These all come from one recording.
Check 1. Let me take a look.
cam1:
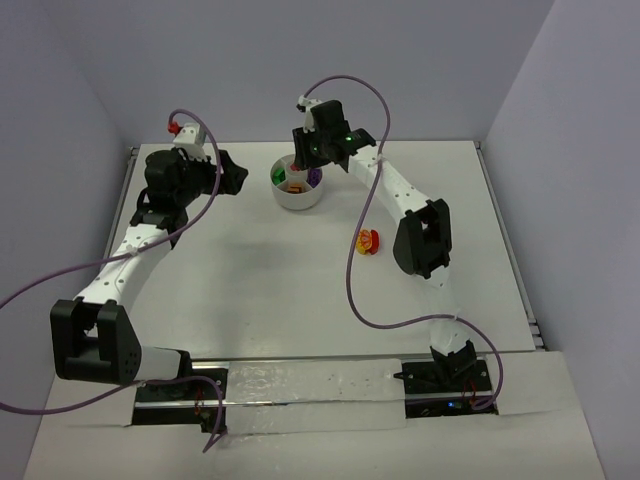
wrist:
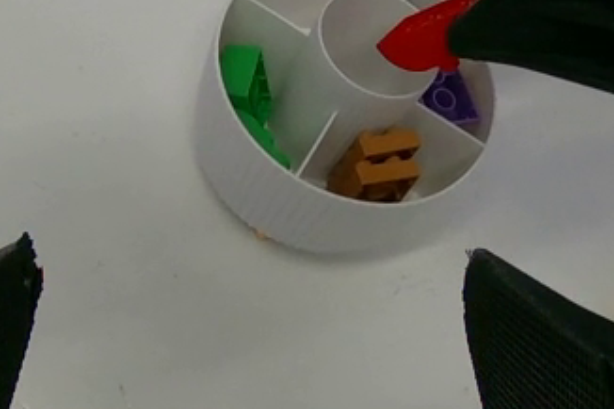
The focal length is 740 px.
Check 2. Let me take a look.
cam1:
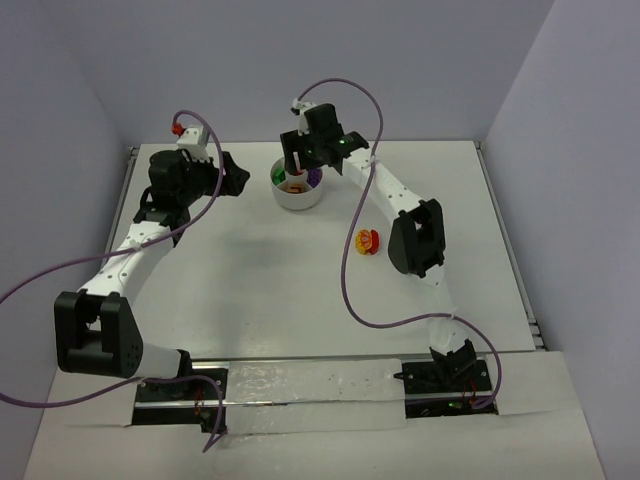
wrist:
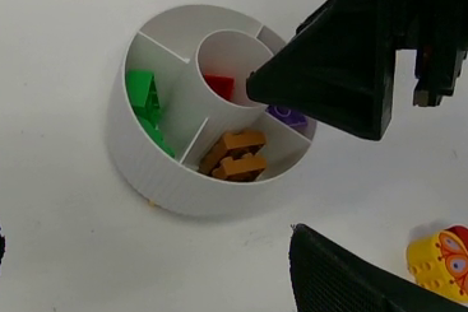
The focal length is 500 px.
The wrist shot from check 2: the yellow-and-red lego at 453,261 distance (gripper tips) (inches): 15.1
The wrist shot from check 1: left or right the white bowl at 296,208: right
